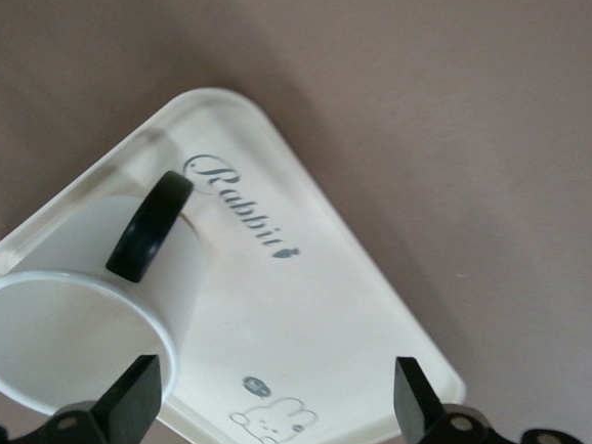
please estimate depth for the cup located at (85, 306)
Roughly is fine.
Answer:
23 centimeters
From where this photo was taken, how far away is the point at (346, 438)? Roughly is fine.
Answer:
34 centimeters
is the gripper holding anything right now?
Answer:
no, nothing between the fingers
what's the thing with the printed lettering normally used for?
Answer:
carrying or serving food and drinks
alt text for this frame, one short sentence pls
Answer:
A white mug with a black handle sits on a white rabbit-themed tray, seen from a gripper camera.
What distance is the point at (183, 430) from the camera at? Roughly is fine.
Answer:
33 centimeters
